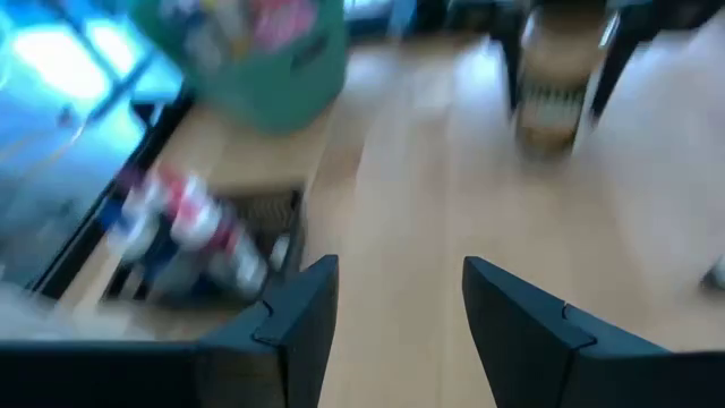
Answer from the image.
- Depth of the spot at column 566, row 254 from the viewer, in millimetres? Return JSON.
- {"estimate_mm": 290}
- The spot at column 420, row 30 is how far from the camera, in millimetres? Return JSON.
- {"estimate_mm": 541}
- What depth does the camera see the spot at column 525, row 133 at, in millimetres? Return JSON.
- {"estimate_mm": 334}
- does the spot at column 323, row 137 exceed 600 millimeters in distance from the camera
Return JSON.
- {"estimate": false}
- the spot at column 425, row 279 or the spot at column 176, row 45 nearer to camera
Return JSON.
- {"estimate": "spot at column 425, row 279"}
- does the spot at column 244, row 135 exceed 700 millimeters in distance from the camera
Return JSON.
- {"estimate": false}
